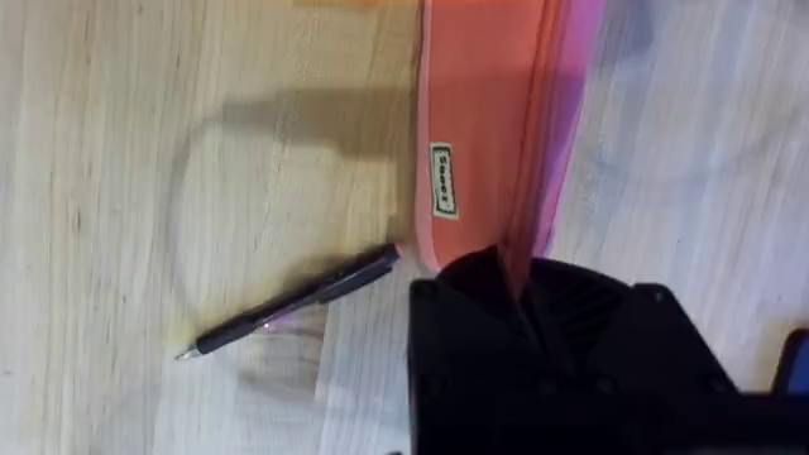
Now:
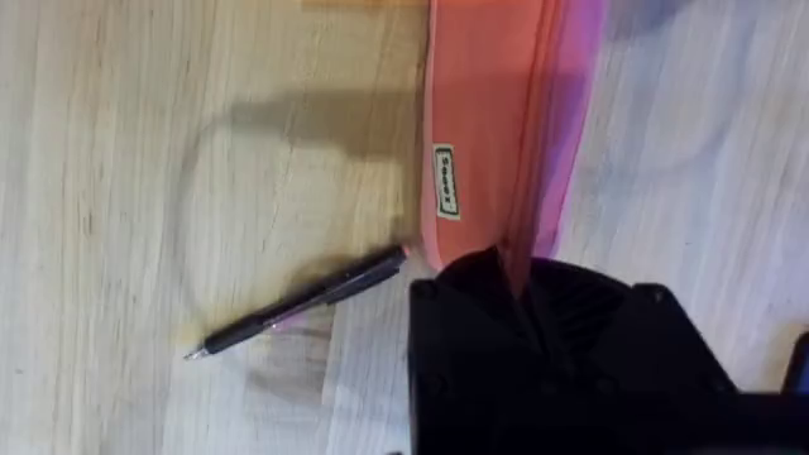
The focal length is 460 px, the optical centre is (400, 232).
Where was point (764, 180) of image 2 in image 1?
[755, 178]
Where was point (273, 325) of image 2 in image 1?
[265, 324]
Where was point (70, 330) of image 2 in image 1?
[58, 330]
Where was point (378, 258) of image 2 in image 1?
[371, 257]
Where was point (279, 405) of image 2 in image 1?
[272, 404]
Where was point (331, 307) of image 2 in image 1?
[324, 306]
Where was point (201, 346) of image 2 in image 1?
[192, 346]
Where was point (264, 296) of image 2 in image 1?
[256, 295]
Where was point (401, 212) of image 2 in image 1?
[395, 212]
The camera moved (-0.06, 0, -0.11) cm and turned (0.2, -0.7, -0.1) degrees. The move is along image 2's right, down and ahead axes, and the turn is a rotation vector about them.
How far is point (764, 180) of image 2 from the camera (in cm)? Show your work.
In image 1: (755, 178)
Lens distortion: small
With the camera's turn undone = (755, 178) rotated by (-0.2, 0.7, 0.1) degrees = (764, 180)
Disparity in x = 764 - 764 = 0 px, too small to triangulate
Estimated depth ~ 27.5 cm
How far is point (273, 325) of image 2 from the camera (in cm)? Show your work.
In image 1: (265, 324)
Lens distortion: small
With the camera's turn undone = (265, 324) rotated by (-0.2, 0.7, 0.1) degrees = (271, 325)
Disparity in x = 271 - 273 = -2 px, too small to triangulate
Estimated depth ~ 27.4 cm
